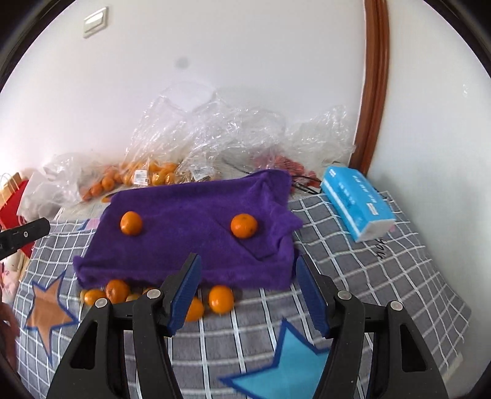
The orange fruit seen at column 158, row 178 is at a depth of 39.5 centimetres.
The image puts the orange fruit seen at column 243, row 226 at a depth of 28.6 centimetres.
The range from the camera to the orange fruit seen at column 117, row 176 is 42.5 centimetres.
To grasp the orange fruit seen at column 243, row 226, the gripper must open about 4.2 centimetres.
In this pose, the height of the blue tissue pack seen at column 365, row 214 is 6.5 centimetres.
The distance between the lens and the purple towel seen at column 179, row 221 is 32.7 centimetres.
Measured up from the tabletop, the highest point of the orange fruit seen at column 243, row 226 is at 3.2 centimetres.
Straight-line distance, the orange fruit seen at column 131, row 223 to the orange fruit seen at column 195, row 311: 19.0 centimetres.
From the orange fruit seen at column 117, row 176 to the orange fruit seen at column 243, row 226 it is 39.7 centimetres.
